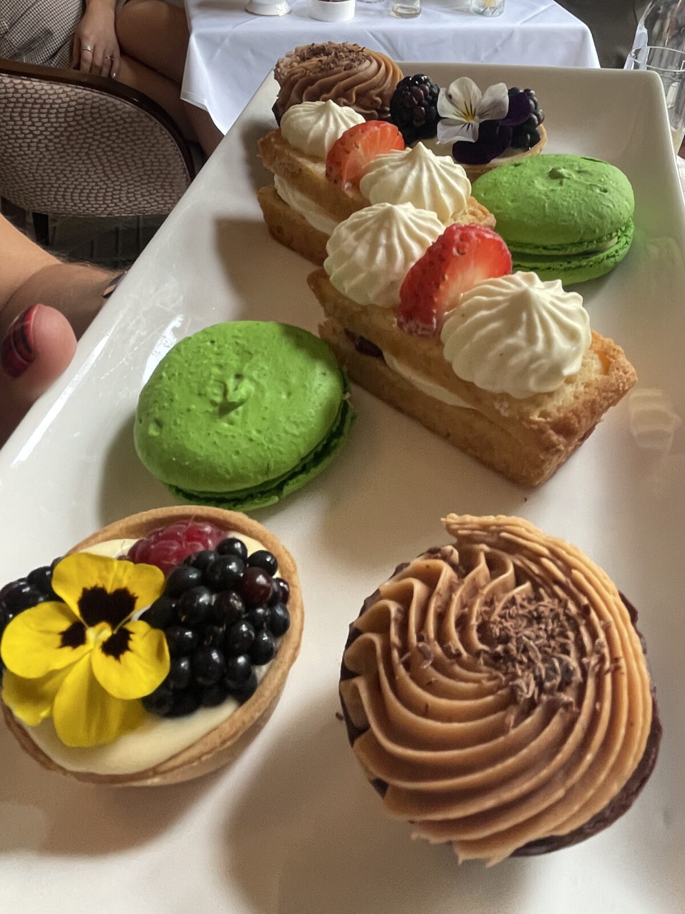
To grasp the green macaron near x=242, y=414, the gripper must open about 4.4 cm.
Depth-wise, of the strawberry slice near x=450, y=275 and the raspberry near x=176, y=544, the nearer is the raspberry.
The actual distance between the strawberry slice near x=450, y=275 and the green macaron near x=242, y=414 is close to 4.9 cm.
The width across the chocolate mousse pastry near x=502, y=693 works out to 5.1 cm.
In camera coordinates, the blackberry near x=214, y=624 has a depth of 14.6 cm.
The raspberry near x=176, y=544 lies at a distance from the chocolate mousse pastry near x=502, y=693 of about 5.8 cm.
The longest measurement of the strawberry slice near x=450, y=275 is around 2.7 cm.
